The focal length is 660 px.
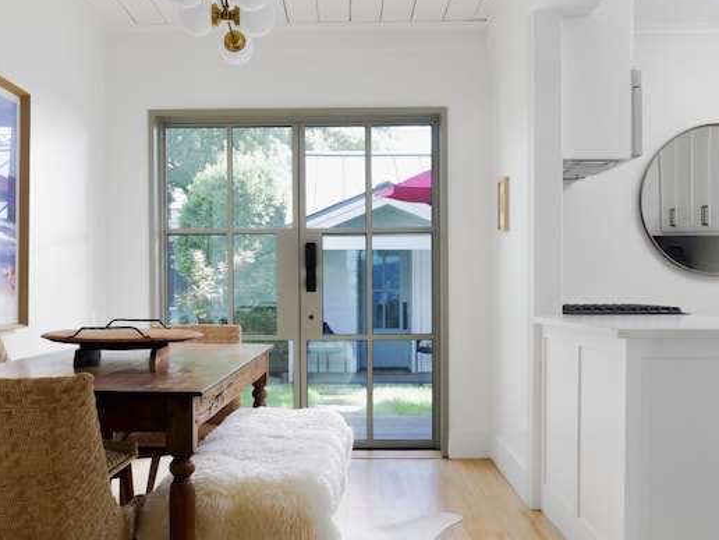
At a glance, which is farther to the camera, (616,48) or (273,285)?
(273,285)

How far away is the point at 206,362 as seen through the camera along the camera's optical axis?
2357 millimetres

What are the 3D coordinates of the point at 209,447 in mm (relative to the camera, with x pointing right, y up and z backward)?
(-509, -601, -2230)

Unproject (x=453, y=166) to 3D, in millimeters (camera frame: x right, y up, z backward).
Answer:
(587, 644, -4127)

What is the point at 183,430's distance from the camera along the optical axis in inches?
68.8

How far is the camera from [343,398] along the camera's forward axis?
427 cm

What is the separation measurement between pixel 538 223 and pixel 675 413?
3.97ft

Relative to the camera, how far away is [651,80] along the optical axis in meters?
3.89

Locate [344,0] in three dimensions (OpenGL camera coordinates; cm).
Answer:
(-8, 154, -377)

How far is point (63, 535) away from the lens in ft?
5.10

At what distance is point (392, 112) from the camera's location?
13.6 feet

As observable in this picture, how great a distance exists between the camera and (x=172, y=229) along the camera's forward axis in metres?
4.24

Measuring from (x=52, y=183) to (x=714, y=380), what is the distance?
3.08m

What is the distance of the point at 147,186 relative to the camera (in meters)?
4.14

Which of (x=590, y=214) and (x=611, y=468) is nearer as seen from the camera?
(x=611, y=468)

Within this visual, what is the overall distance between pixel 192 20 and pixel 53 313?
1.87m

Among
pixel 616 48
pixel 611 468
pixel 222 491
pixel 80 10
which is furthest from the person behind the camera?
pixel 80 10

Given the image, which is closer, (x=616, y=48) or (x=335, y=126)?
(x=616, y=48)

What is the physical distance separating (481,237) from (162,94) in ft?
7.22

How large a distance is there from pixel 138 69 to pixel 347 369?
91.4 inches

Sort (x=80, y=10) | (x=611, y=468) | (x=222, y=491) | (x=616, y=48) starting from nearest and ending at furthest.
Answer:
(x=222, y=491) → (x=611, y=468) → (x=616, y=48) → (x=80, y=10)

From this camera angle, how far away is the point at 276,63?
13.6ft

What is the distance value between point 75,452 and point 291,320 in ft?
8.88
